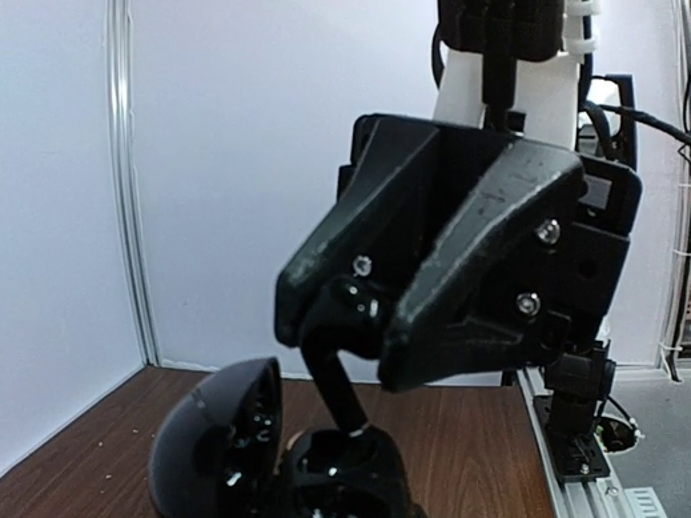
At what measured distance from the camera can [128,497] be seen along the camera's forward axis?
1.447 ft

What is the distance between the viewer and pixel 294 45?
27.64 inches

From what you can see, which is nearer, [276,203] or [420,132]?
[420,132]

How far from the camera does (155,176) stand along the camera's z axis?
80.2 cm

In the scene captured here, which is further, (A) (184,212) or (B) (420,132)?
(A) (184,212)

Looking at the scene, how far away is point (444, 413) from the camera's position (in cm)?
61.5

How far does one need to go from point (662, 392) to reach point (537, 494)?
347mm

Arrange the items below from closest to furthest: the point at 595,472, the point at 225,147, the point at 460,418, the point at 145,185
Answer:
the point at 595,472 < the point at 460,418 < the point at 225,147 < the point at 145,185

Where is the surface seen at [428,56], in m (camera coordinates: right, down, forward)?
(0.132, -0.324, 0.662)

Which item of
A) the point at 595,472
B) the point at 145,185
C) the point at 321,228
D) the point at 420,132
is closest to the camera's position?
the point at 321,228

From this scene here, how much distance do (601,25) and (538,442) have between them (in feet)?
2.120

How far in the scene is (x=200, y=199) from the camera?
790mm

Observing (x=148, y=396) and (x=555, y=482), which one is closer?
(x=555, y=482)

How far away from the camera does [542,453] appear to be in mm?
493

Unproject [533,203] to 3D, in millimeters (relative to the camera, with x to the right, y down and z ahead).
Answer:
(41, -13, 92)

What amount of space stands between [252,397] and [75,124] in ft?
2.615

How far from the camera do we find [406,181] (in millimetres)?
111

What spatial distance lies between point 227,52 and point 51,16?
0.328m

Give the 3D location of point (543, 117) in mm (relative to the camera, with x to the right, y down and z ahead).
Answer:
(63, -46, 130)

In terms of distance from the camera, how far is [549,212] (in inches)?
3.89

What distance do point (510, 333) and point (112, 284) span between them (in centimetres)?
82.8

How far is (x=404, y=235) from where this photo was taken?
12.6 centimetres
